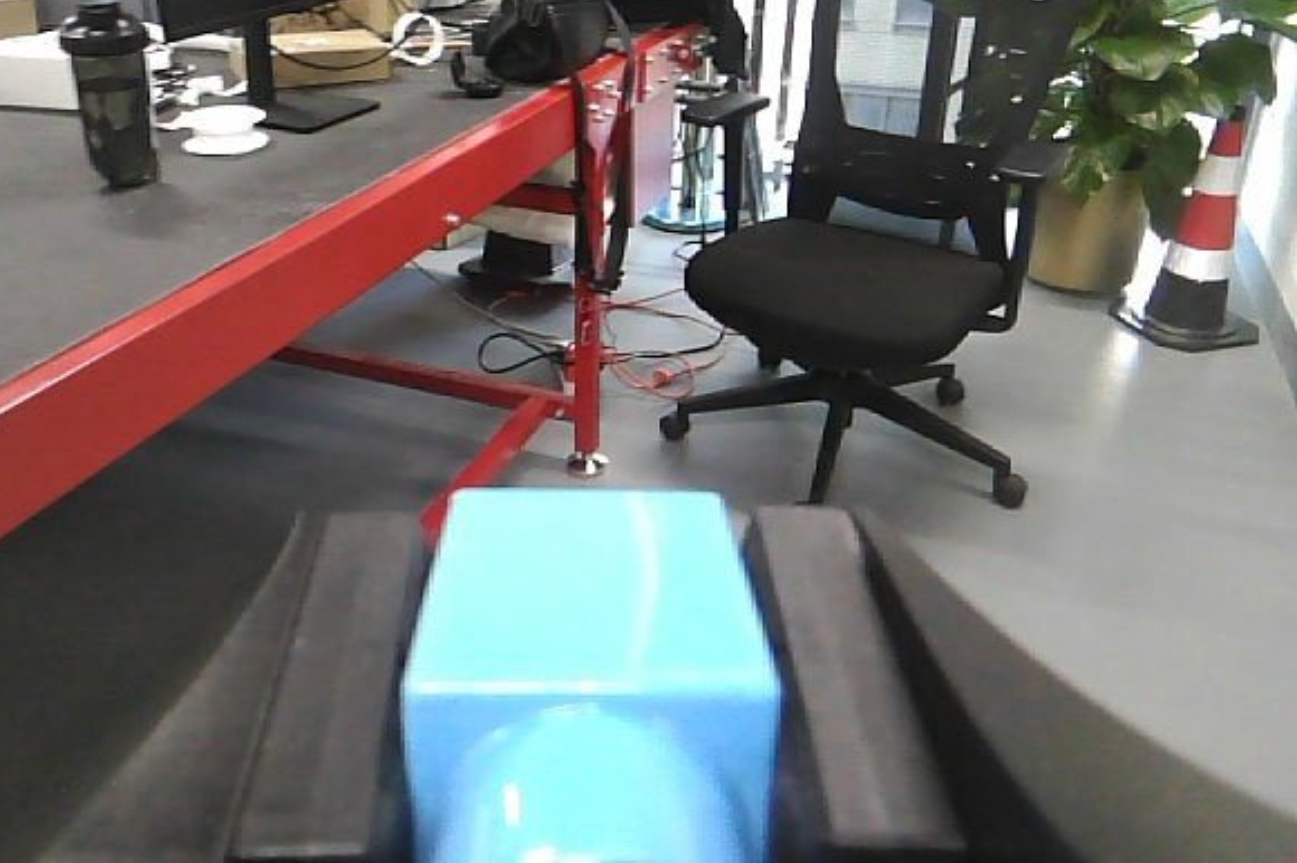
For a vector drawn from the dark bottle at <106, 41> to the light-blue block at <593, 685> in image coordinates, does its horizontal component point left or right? right
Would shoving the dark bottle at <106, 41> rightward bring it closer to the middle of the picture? yes
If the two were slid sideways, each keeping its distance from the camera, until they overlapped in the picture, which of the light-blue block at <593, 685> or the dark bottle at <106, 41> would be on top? the light-blue block
